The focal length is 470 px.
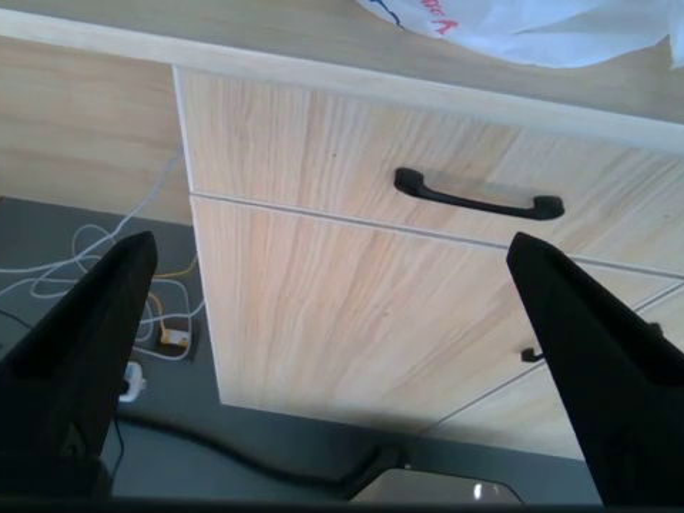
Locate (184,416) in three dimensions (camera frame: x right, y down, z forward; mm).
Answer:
(-335, 340, 988)

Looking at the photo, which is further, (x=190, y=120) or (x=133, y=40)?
(x=190, y=120)

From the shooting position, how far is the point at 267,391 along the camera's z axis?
2.841 feet

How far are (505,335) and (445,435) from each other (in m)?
0.532

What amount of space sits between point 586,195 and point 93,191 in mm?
1070

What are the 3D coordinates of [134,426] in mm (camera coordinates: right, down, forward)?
(-432, 354, 960)

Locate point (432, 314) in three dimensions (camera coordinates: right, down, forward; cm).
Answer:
(10.1, 6.5, 55.0)

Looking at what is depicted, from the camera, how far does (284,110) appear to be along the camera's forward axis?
314 mm

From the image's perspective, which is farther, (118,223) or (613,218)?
(118,223)

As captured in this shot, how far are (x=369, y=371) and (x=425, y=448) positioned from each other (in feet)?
1.424

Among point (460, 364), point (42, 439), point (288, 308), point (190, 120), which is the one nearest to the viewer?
point (42, 439)

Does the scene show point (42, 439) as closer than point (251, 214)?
Yes

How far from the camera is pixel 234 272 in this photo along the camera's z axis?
502mm

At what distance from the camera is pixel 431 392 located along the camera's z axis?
79.2 centimetres

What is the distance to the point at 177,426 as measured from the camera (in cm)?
97.6

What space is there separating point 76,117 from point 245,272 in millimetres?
669

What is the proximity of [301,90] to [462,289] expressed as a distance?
0.930 feet

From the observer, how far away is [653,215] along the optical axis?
0.384 meters

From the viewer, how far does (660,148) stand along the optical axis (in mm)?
327

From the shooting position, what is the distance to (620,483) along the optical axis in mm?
90

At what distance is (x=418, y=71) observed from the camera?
0.967 feet

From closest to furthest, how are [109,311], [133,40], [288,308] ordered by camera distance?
[109,311] → [133,40] → [288,308]

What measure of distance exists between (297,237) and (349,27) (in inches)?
7.47
